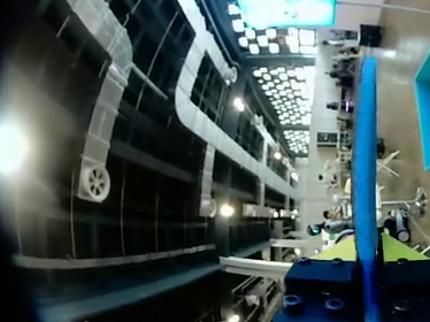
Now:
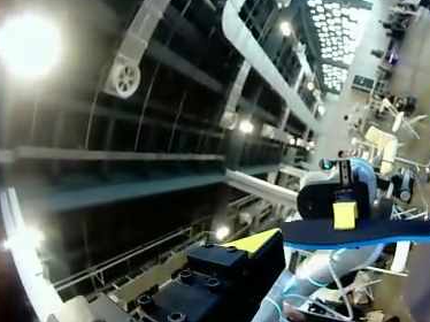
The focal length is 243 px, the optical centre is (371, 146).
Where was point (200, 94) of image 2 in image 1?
[173, 188]
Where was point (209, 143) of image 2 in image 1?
[195, 234]
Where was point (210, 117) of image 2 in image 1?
[189, 209]
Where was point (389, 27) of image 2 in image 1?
[336, 76]
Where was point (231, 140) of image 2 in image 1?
[216, 227]
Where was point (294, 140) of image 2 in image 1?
[278, 213]
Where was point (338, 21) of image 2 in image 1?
[287, 84]
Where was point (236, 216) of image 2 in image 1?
[242, 301]
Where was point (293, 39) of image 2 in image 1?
[249, 113]
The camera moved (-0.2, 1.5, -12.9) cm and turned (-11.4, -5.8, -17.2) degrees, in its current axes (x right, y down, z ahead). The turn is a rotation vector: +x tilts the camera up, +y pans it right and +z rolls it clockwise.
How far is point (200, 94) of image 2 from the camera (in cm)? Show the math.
In image 1: (173, 188)
Lens distortion: too large to triangulate
Estimated depth ~ 466.9 cm
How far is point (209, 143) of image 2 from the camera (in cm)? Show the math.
In image 1: (195, 234)
Lens distortion: too large to triangulate
Estimated depth ~ 550.9 cm
